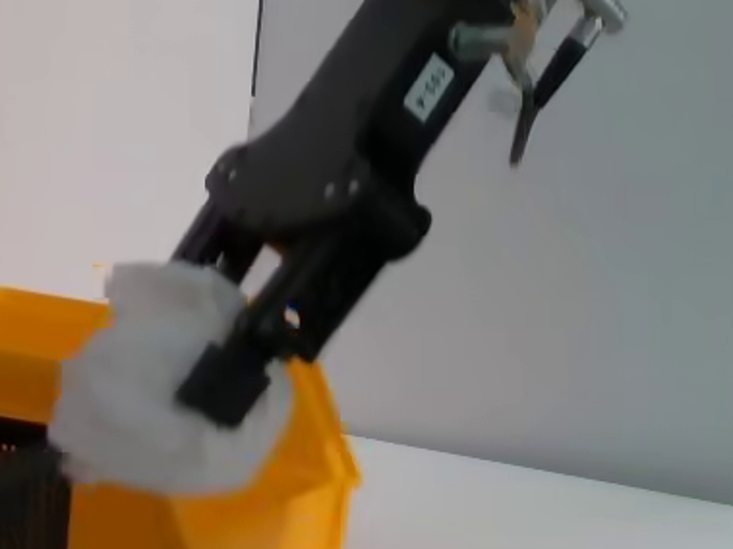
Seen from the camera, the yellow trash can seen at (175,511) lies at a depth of 419 millimetres.
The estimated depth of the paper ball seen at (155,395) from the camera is 342 millimetres.
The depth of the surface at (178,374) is 343 millimetres.
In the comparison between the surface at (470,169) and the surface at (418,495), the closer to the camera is the surface at (418,495).
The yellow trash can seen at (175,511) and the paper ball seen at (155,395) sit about 91 millimetres from each other.
